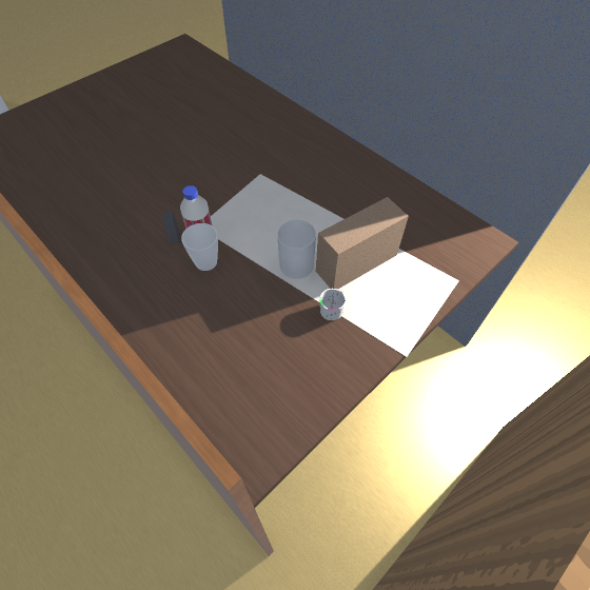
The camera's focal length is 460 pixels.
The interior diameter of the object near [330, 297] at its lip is 4.9 cm.
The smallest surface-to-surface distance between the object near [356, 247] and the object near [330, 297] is 2.2 cm.
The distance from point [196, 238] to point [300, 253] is 24.9 cm.
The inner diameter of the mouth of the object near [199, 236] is 7.2 cm.
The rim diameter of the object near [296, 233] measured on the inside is 7.8 cm.
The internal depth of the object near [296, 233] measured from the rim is 10.4 cm.
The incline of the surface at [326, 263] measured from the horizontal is 90°.
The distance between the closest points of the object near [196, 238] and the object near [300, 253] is 13.0 cm.
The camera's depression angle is 56°.
